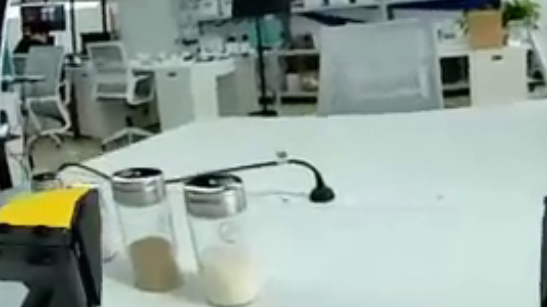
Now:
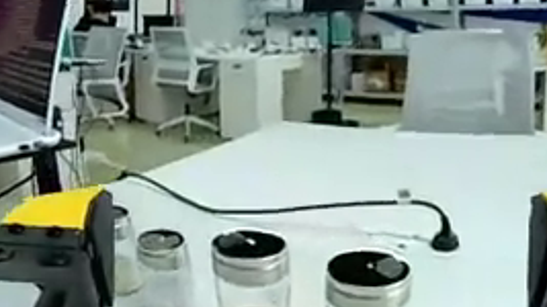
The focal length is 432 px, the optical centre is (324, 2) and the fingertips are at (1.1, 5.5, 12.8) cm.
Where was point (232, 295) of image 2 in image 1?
[130, 223]
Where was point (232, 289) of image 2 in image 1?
[126, 211]
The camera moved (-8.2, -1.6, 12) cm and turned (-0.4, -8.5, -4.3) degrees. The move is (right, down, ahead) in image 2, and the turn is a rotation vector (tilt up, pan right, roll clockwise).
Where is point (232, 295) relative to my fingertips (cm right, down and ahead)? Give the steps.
Same point in image 1: (130, 223)
Lens distortion: too large to triangulate
Depth ≈ 24.0 cm
Right of the camera ≈ -6.3 cm
Down from the camera ≈ 20.0 cm
Offset = (right, down, depth) - fingertips = (-6.3, 20.0, 24.0) - (1.1, 5.5, 12.8) = (-7.4, 14.5, 11.2) cm
If I closed now, would that point be between the fingertips? no
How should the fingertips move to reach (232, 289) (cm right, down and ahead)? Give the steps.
Same point in image 1: (126, 211)
Lens distortion: too large to triangulate
Depth ≈ 24.0 cm
Right of the camera ≈ -6.2 cm
Down from the camera ≈ 19.5 cm
Offset = (right, down, depth) - fingertips = (-6.2, 19.5, 24.0) - (1.1, 5.5, 12.8) = (-7.3, 14.0, 11.2) cm
If I closed now, would that point be between the fingertips? no
